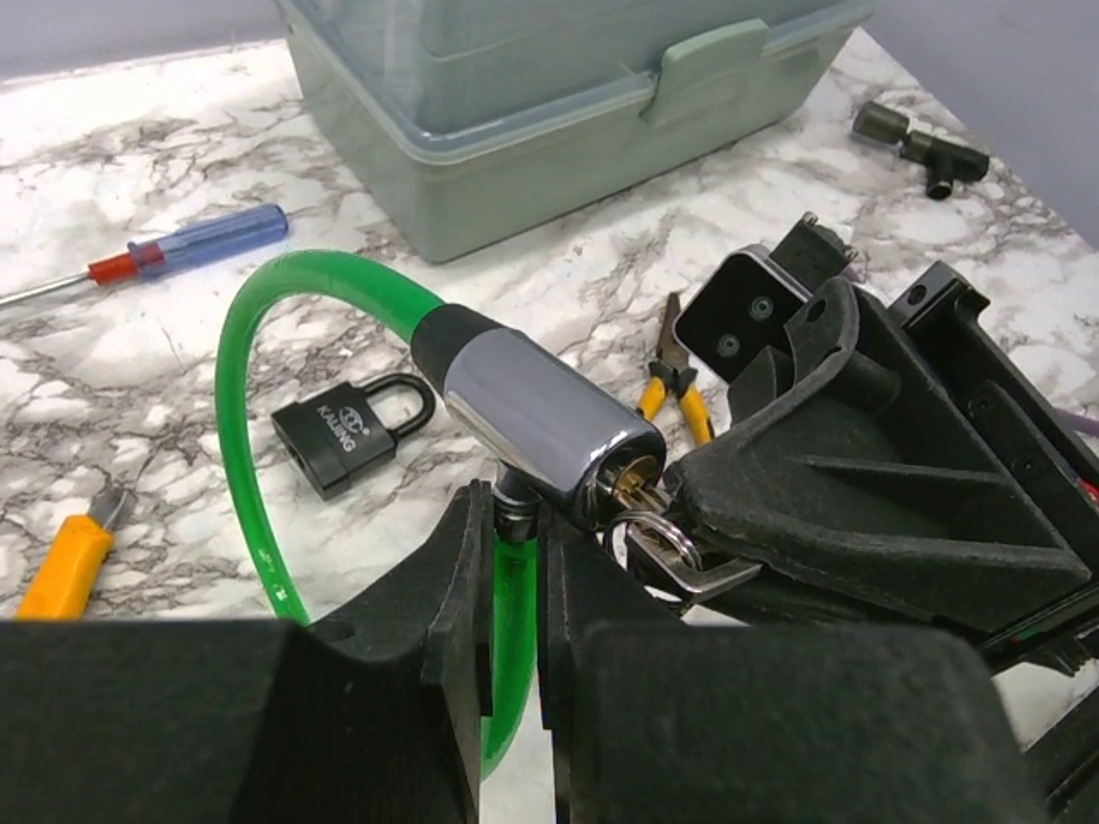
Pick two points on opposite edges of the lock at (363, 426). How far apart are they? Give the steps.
True size ≈ 5.3 cm
Endpoints: (337, 386), (386, 460)
Apparent size = √((386 - 337)² + (460 - 386)²) = 89 px
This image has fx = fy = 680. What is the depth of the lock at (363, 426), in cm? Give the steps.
Depth = focal length · true size / apparent size = 680 · 5.3 / 89 = 40.5 cm
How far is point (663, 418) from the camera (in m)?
0.44
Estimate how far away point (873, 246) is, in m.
0.56
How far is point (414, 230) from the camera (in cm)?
44.2
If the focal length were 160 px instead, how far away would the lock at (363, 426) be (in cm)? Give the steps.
Depth = focal length · true size / apparent size = 160 · 5.3 / 89 = 9.5 cm
